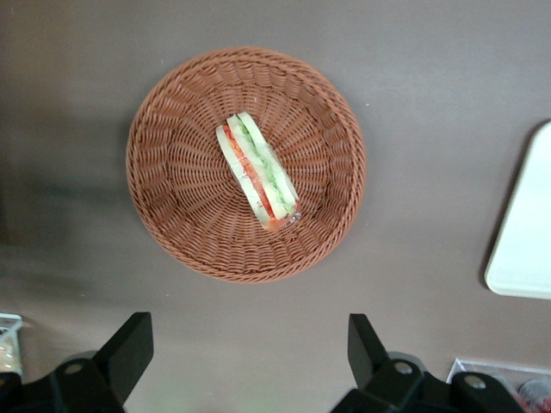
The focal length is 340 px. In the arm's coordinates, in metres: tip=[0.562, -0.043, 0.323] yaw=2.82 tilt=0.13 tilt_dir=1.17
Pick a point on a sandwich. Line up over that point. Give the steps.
Sandwich: at (267, 185)
Going straight down, the gripper lands at: (266, 204)
Gap right in the picture ~ 0.000 m
Gap up in the picture ~ 0.018 m
Picture right, in the arm's axes = (cos(yaw), sin(yaw)) = (cos(2.82), sin(2.82)) = (-0.949, 0.316)
Picture up, in the arm's axes = (-sin(yaw), cos(yaw)) = (-0.316, -0.949)
Move = gap right * picture right + gap up * picture up = 0.000 * (-0.949, 0.316) + 0.018 * (-0.316, -0.949) = (-0.006, -0.017) m
Goal = tip + move = (0.562, -0.043) + (-0.006, -0.017) = (0.556, -0.060) m
Distance to move = sqrt((-0.006)**2 + (-0.017)**2) = 0.018 m
Lined up before moving (within 0.02 m)? 0.018 < 0.02, so yes
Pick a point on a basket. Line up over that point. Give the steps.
Basket: at (190, 201)
Going straight down, the gripper lands at: (266, 204)
Gap right in the picture ~ -0.111 m
Gap up in the picture ~ -0.025 m
Picture right, in the arm's axes = (cos(yaw), sin(yaw)) = (cos(2.82), sin(2.82)) = (-0.949, 0.316)
Picture up, in the arm's axes = (-sin(yaw), cos(yaw)) = (-0.316, -0.949)
Move = gap right * picture right + gap up * picture up = -0.111 * (-0.949, 0.316) + (-0.025) * (-0.316, -0.949) = (0.113, -0.011) m
Goal = tip + move = (0.562, -0.043) + (0.113, -0.011) = (0.675, -0.054) m
Distance to move = sqrt(0.113**2 + (-0.011)**2) = 0.114 m
Lined up before moving (within 0.02 m)? 0.114 >= 0.02, so no
